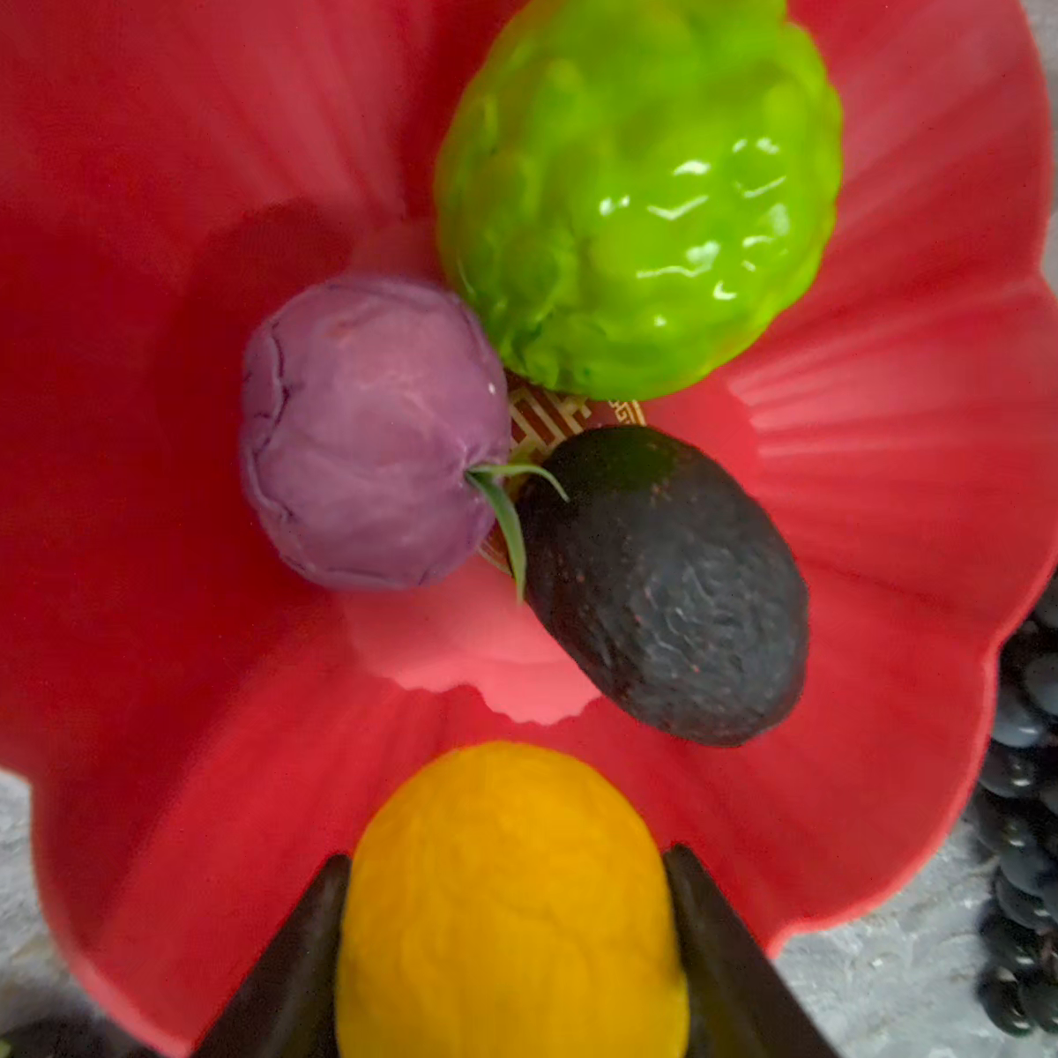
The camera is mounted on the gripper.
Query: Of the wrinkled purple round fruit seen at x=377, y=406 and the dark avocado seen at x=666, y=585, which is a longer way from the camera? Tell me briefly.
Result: That's the dark avocado.
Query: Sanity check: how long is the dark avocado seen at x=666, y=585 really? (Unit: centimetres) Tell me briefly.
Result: I'd say 8.1 centimeters.
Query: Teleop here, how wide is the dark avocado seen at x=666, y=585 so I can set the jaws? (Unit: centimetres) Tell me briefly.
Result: About 4.9 centimeters, judging by the image.
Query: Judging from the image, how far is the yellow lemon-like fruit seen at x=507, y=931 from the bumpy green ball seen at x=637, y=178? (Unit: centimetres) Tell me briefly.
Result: 9.8 centimeters or so.
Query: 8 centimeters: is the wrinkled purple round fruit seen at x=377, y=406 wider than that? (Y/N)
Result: N
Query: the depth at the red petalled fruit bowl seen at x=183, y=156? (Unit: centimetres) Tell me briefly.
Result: Close to 10.6 centimeters.
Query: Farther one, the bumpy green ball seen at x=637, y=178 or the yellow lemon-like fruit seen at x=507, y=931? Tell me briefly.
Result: The bumpy green ball is further away.
